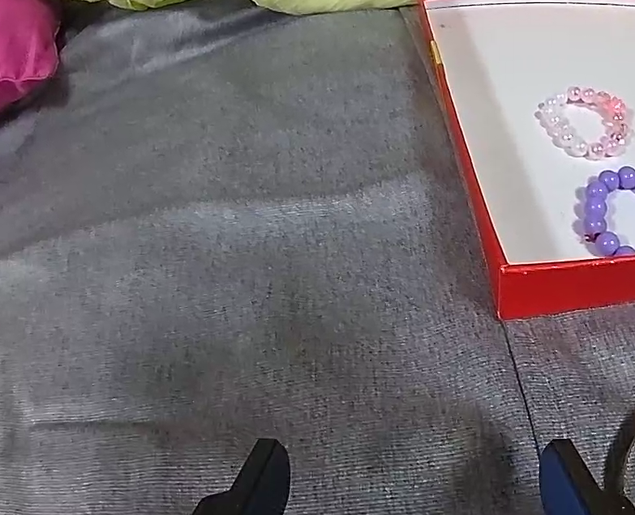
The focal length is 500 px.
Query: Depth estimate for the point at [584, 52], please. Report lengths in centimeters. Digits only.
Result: 25.0
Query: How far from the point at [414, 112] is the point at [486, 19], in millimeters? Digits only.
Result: 111
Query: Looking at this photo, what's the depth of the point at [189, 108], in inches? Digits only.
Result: 12.5
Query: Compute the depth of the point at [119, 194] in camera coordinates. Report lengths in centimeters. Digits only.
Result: 27.3
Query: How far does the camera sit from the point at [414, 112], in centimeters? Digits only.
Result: 25.4
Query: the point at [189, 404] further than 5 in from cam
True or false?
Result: true
